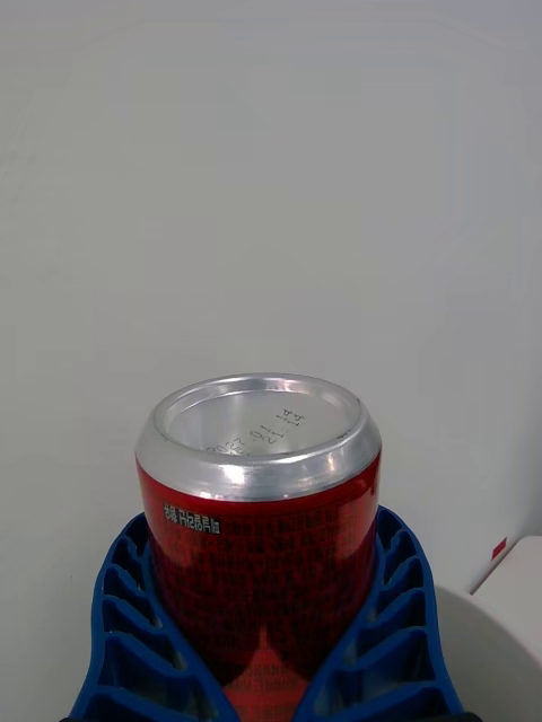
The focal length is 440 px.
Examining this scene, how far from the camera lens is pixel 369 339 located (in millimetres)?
341

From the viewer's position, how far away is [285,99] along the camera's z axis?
9.73 inches

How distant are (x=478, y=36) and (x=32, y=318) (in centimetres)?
36.8

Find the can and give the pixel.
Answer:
[261, 530]

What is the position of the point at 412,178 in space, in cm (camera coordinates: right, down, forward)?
(10.6, -13.6, 32.6)

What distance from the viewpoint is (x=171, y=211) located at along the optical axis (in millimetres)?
222

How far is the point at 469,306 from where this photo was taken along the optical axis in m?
0.417

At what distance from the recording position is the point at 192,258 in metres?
0.236

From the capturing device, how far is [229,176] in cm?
23.8

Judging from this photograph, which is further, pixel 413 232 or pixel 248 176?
pixel 413 232

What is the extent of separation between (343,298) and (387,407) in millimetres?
114

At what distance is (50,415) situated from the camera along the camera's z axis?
0.205 meters

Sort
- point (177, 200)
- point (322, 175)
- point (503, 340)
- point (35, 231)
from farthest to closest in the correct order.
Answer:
point (503, 340) > point (322, 175) > point (177, 200) > point (35, 231)

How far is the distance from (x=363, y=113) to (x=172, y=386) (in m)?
0.210

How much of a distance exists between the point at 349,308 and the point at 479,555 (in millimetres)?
453

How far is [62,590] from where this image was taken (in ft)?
0.742

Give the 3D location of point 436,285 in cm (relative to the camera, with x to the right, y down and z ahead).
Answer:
(14.2, -6.6, 37.7)

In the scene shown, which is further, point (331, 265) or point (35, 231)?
point (331, 265)
